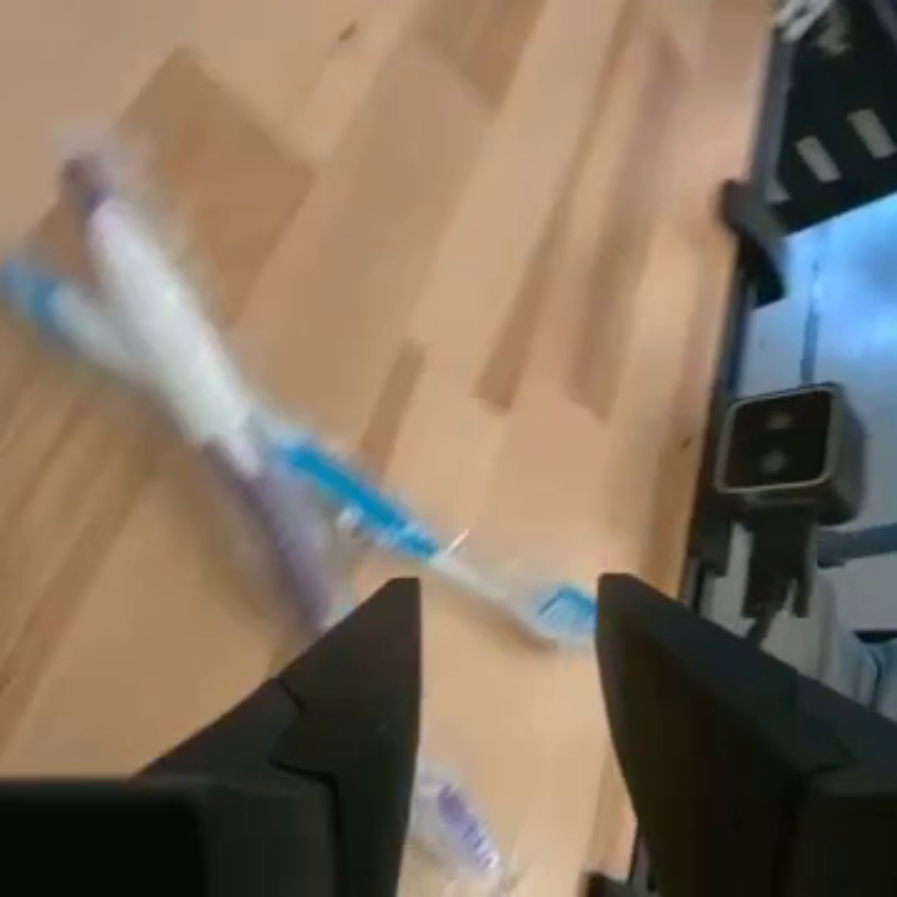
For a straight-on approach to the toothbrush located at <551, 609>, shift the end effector 2 cm to the right and 7 cm down.
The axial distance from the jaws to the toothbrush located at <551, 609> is 12 cm.
